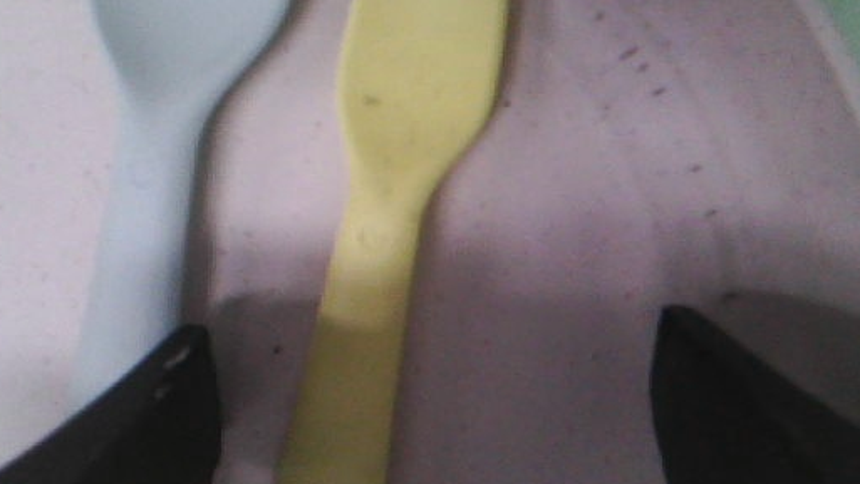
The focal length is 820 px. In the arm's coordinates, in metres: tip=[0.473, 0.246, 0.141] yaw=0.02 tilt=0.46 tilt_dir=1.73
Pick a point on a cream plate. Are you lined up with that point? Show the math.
Cream plate: pixel (683, 148)
Where the gripper would land: (453, 364)
Gap right in the picture ≈ 0.038 m
Gap up in the picture ≈ 0.033 m
Picture right, in the arm's axes = (cos(yaw), sin(yaw)) = (cos(0.02), sin(0.02)) = (1.000, 0.020)
Picture up, in the arm's axes = (-sin(yaw), cos(yaw)) = (-0.020, 1.000)
Move = gap right * picture right + gap up * picture up = 0.038 * (1.000, 0.020) + 0.033 * (-0.020, 1.000) = (0.037, 0.034) m
New position = tip + move = (0.473, 0.246) + (0.037, 0.034) = (0.510, 0.280) m
Length of the move = sqrt(0.037^2 + 0.034^2) = 0.050 m
Lined up (within 0.02 m)? 0.050 >= 0.02, so no
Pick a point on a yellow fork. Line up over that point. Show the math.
Yellow fork: pixel (424, 32)
Where the gripper would land: (453, 364)
Gap right in the picture ≈ -0.002 m
Gap up in the picture ≈ 0.052 m
Picture right, in the arm's axes = (cos(yaw), sin(yaw)) = (cos(0.02), sin(0.02)) = (1.000, 0.020)
Picture up, in the arm's axes = (-sin(yaw), cos(yaw)) = (-0.020, 1.000)
Move = gap right * picture right + gap up * picture up = -0.002 * (1.000, 0.020) + 0.052 * (-0.020, 1.000) = (-0.003, 0.052) m
New position = tip + move = (0.473, 0.246) + (-0.003, 0.052) = (0.470, 0.298) m
Length of the move = sqrt((-0.003)^2 + 0.052^2) = 0.052 m
Already lined up (within 0.02 m)? 0.052 >= 0.02, so no
